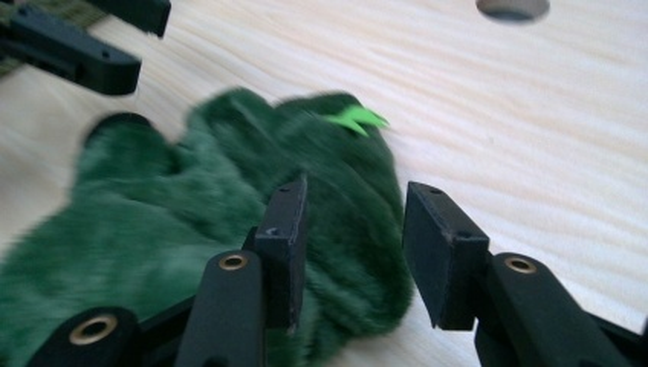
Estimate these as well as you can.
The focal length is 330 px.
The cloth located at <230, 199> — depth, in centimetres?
13.5 centimetres
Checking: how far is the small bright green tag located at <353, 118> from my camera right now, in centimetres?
15.3 centimetres
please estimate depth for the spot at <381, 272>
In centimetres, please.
12.5 centimetres
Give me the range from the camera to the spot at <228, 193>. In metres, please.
0.138 metres
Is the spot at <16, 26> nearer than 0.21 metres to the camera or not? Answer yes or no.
yes
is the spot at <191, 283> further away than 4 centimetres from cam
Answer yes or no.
yes
